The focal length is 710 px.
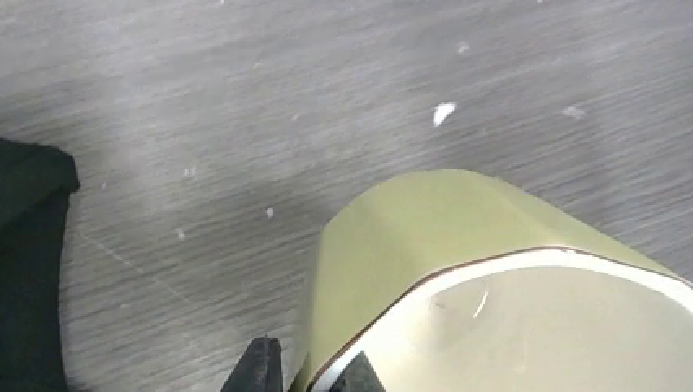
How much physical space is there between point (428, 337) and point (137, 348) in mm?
113

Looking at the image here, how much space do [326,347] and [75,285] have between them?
15.7 cm

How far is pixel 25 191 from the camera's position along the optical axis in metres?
0.203

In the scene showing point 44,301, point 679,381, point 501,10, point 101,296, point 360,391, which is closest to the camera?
point 360,391

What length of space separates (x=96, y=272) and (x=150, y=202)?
31 mm

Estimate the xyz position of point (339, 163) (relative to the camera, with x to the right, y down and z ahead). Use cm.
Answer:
(-0.3, -1.2, 27.7)

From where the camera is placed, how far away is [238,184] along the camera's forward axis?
26.2 cm

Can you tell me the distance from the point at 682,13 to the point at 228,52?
21.3 centimetres

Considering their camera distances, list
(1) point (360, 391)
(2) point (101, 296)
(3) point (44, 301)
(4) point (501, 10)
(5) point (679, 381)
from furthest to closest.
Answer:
(4) point (501, 10)
(2) point (101, 296)
(3) point (44, 301)
(5) point (679, 381)
(1) point (360, 391)

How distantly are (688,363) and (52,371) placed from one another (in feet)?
0.628

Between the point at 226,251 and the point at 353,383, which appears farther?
the point at 226,251

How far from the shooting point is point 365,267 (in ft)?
0.453

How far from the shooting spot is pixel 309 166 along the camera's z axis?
27.3 cm

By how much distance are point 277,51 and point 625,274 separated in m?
0.179

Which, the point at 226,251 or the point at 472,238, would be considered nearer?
the point at 472,238

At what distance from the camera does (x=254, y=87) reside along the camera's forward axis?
0.867 feet

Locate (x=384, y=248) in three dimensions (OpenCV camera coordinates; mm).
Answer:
(7, 11, 140)

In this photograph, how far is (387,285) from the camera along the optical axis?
118 millimetres

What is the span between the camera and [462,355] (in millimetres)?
187

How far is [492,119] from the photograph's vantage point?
0.302 metres

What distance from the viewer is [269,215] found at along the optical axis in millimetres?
267

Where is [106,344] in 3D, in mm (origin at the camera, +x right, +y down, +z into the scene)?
(-86, 53, 245)

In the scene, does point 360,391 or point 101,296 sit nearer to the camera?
point 360,391
